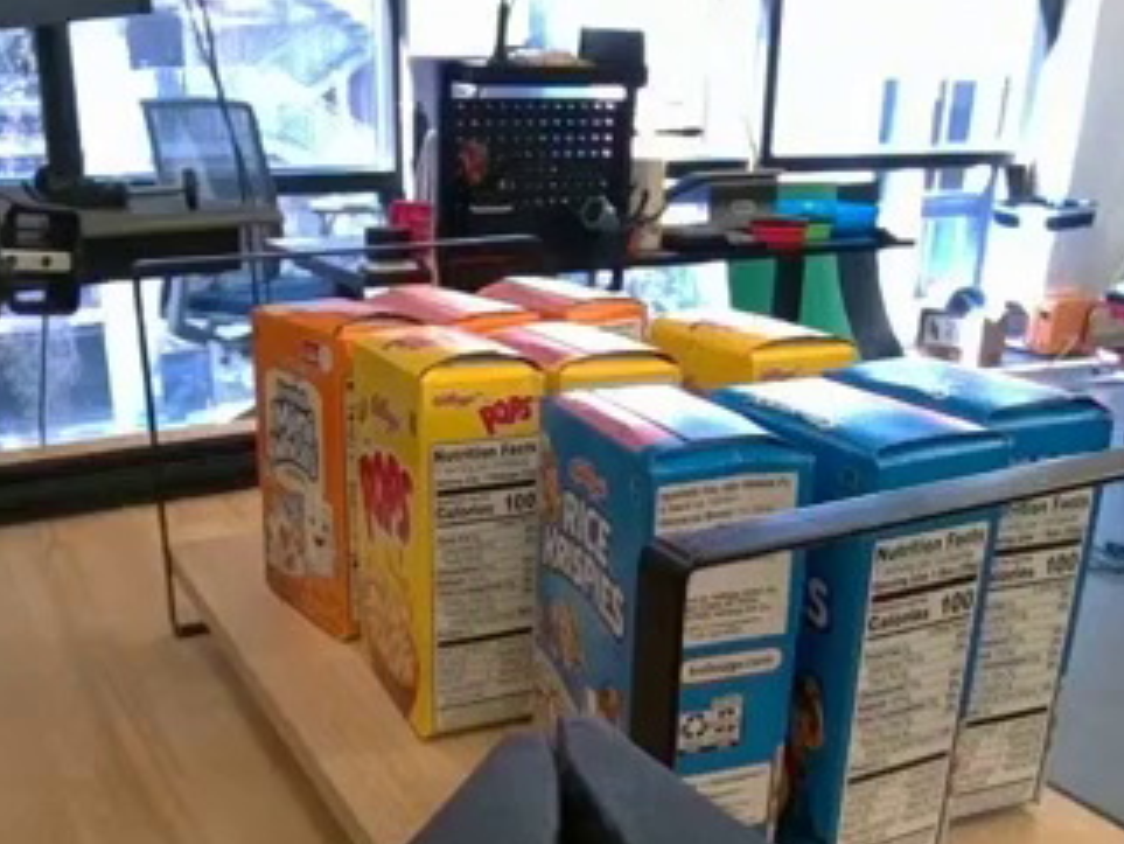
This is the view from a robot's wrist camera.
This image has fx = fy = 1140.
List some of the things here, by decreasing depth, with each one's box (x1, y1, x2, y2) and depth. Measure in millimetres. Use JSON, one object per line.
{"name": "black pegboard", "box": [438, 63, 637, 252], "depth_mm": 2521}
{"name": "orange cereal box", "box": [480, 277, 648, 340], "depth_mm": 466}
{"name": "orange cereal box", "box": [375, 284, 539, 333], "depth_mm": 460}
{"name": "orange cereal box", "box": [252, 301, 406, 637], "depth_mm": 422}
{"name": "yellow cereal box", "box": [651, 308, 858, 392], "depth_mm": 379}
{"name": "yellow cereal box", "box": [490, 322, 683, 396], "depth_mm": 358}
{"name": "yellow cereal box", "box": [354, 329, 543, 735], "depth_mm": 342}
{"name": "blue cereal box", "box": [833, 357, 1113, 819], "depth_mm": 295}
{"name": "blue cereal box", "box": [536, 385, 812, 830], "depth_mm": 270}

